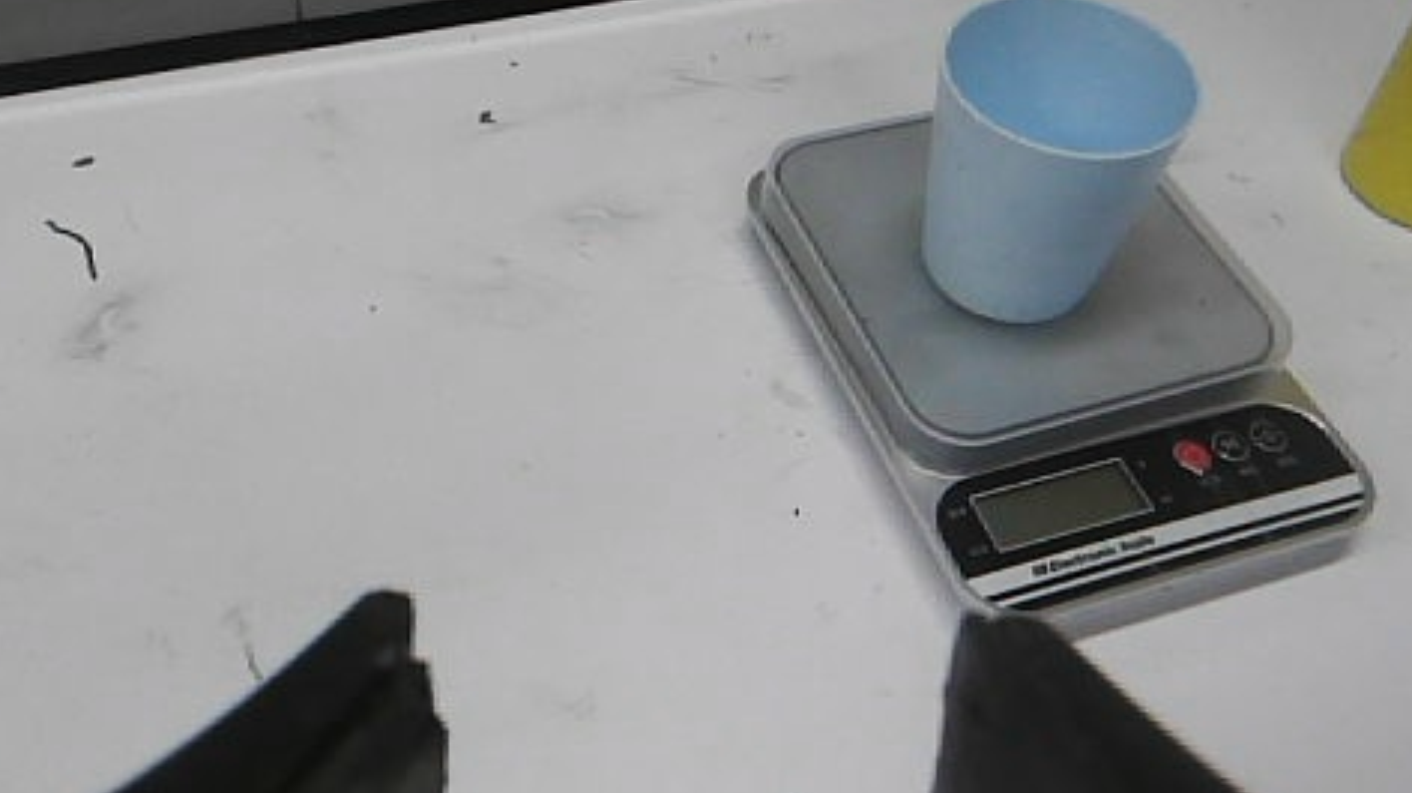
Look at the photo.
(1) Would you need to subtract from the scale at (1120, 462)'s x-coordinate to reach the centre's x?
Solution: yes
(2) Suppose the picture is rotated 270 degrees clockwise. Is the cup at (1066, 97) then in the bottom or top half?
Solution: top
